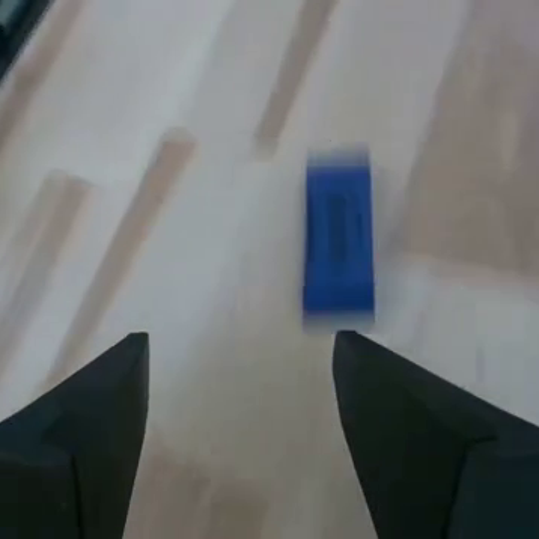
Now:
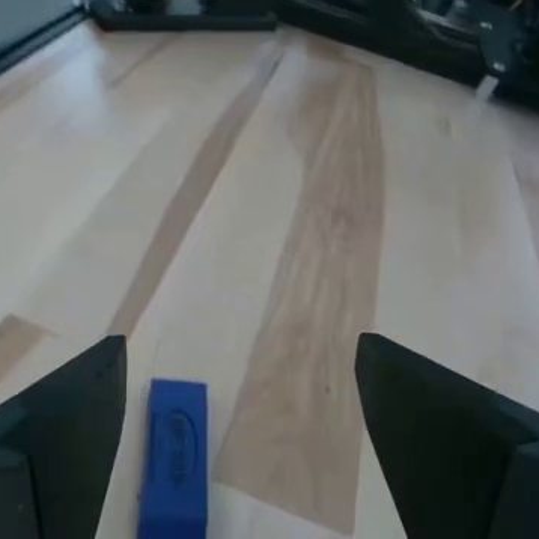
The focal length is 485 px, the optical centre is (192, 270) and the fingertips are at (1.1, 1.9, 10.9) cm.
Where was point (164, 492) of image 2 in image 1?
[325, 265]
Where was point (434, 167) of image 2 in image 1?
out of view
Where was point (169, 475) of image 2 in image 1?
[330, 248]
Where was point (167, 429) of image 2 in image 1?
[325, 209]
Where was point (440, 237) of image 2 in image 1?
out of view
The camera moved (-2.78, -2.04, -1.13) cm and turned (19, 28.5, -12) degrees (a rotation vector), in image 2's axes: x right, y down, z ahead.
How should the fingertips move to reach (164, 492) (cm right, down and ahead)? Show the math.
Same point in image 1: (325, 265)
Lens distortion: small
With the camera's turn undone = (325, 265) rotated by (-19, -28.5, 12) degrees = (58, 436)
Parallax in x = 58 - 164 = -106 px
Pixels from centre = 58 - 192 = -134 px
Depth = (focal length × move right - pixels from centre × move ahead) / parallax = (485 × (-2.78) - (-134) × (-1.13)) / (-106) = (-1348.3 - 151.42) / (-106) = -1499.72 / (-106) = 14.1 cm
Right of the camera = (x - centre x) × depth / focal length = (164 - 192) × 14.1 / 485 = -0.8 cm
Down from the camera = (y - centre y) × depth / focal length = (492 - 270) × 14.1 / 485 = 6.5 cm
Offset = (right, down, depth) - fingertips = (-0.8, 6.5, 14.1) - (1.1, 1.9, 10.9) = (-1.9, 4.6, 3.2) cm
Between the fingers? no
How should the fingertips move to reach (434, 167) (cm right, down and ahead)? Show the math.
Same point in image 1: out of view, so can't triangulate
Depth by eye ≈ 30.5 cm
Right of the camera = (x - centre x) × depth / focal length = (434 - 192) × 30.5 / 485 = 15.2 cm
Down from the camera = (y - centre y) × depth / focal length = (167 - 270) × 30.5 / 485 = -6.5 cm
Offset = (right, down, depth) - fingertips = (15.2, -6.5, 30.5) - (1.1, 1.9, 10.9) = (14.1, -8.4, 19.6) cm
Between the fingers? no
